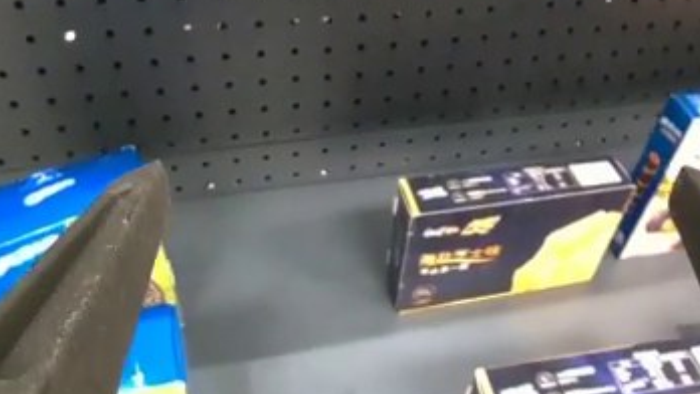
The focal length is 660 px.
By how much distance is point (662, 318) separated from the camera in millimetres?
485

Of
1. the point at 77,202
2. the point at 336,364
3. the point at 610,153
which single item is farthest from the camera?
the point at 610,153

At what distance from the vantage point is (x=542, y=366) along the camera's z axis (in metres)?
0.336

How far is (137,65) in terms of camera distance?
0.462 metres

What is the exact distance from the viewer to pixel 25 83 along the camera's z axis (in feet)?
1.496

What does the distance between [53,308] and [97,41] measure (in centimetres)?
39.6

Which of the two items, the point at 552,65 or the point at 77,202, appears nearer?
the point at 77,202

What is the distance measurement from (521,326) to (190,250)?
0.260 m

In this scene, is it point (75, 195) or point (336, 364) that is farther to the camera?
point (336, 364)

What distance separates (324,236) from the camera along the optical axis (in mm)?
535

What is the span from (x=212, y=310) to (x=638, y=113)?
0.418m

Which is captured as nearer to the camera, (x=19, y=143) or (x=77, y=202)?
(x=77, y=202)

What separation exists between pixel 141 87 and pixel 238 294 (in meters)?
0.165

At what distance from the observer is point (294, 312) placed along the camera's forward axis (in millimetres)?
479

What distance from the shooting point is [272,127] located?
1.731 ft

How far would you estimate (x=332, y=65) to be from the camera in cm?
49.4

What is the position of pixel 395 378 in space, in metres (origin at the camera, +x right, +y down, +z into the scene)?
(0.030, 0.122, 0.443)

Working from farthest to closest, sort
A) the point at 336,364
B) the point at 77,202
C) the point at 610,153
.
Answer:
the point at 610,153 → the point at 336,364 → the point at 77,202

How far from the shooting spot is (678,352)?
0.341m

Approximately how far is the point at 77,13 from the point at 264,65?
12.8 centimetres

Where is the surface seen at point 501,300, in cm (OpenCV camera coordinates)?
(11.4, 7.8, 49.5)

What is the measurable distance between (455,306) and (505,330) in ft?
0.133

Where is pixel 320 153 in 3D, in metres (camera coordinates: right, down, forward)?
(-0.026, -0.037, 0.557)
